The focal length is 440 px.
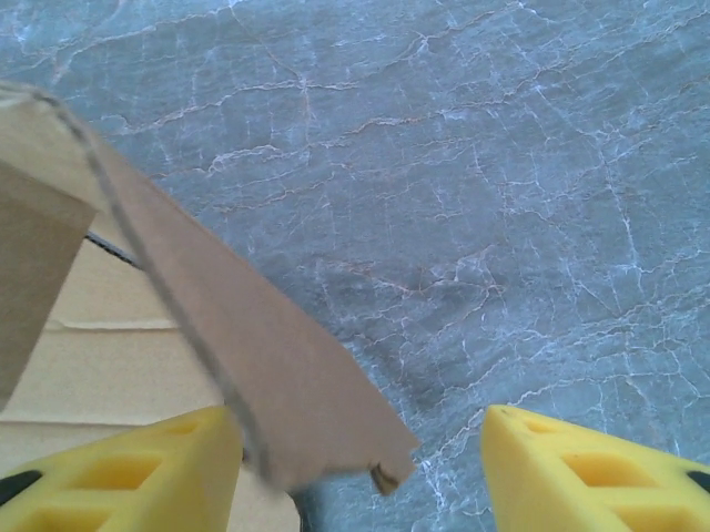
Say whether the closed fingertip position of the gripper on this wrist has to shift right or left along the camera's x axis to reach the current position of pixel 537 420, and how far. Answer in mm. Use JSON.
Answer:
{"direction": "right", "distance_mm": 34}

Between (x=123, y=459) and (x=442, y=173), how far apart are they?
0.176 metres

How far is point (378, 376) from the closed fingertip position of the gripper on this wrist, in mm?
98

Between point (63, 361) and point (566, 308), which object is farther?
point (63, 361)

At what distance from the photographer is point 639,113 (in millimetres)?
200

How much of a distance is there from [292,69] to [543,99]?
13.5 centimetres

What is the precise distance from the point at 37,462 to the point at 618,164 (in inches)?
8.85

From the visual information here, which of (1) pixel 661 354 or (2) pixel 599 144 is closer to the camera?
(1) pixel 661 354

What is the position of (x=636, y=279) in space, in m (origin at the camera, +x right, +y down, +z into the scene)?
(0.117, 0.007, 0.181)

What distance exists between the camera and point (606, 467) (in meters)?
0.071

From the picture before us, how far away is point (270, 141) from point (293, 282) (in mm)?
80

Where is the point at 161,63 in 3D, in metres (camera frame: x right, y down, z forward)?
(-0.120, -0.121, 0.261)

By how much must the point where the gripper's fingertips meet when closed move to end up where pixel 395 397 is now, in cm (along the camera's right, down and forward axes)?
(1.5, 2.3, 9.3)

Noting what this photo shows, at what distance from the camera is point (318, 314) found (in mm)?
202

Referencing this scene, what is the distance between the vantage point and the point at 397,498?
0.574 feet

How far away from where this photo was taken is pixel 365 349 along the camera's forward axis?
193 millimetres

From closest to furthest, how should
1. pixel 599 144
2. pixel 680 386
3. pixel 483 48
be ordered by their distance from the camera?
pixel 680 386 < pixel 599 144 < pixel 483 48

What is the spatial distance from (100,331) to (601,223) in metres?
0.246

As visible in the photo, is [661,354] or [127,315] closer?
[661,354]

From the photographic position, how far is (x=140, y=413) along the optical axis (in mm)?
203

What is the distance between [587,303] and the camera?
182 mm

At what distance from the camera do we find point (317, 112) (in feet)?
0.761

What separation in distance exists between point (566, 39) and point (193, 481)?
24.7cm

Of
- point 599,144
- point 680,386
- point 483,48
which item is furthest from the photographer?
point 483,48

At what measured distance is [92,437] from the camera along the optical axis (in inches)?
8.07

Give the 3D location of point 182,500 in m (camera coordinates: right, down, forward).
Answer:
(-0.027, 0.037, 0.066)

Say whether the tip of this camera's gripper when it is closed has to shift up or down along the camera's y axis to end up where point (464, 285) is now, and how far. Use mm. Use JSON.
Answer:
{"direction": "up", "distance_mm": 25}
